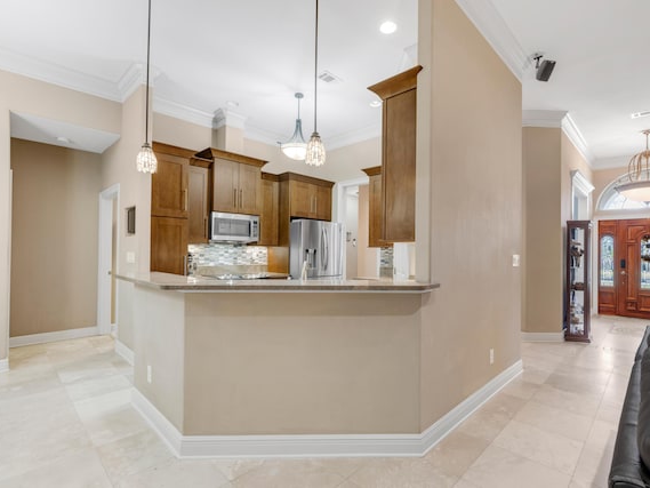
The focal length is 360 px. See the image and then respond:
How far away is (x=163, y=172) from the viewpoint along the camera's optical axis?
439 centimetres

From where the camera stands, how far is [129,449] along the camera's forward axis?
234 centimetres

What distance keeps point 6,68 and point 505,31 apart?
497 cm

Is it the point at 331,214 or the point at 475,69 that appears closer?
the point at 475,69

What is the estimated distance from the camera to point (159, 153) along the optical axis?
4362 millimetres

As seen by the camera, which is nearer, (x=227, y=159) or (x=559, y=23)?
(x=559, y=23)

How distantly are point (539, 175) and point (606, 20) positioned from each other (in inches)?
93.1

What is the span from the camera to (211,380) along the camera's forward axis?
2.23 metres

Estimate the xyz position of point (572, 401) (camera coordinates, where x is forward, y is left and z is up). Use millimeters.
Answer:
(2995, -2128, -1352)

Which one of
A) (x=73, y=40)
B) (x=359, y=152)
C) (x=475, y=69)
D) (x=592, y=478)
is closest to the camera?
(x=592, y=478)

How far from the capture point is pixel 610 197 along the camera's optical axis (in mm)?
7093

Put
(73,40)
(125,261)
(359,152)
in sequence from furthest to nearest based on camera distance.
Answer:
(359,152), (125,261), (73,40)

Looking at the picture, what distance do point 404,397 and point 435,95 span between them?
198 cm

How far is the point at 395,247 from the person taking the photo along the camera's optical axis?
3.89m

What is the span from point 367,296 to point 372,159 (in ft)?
13.1

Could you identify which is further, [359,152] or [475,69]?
[359,152]

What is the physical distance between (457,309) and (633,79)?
365 cm

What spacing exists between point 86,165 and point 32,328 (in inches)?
92.2

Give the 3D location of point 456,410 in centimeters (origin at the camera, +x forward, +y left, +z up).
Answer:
(257, -96, -121)

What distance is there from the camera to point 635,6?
9.16 feet

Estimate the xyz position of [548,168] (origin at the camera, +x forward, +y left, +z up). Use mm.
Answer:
(4986, -3192, 1073)

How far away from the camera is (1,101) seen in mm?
3880

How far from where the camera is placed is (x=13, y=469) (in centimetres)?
216
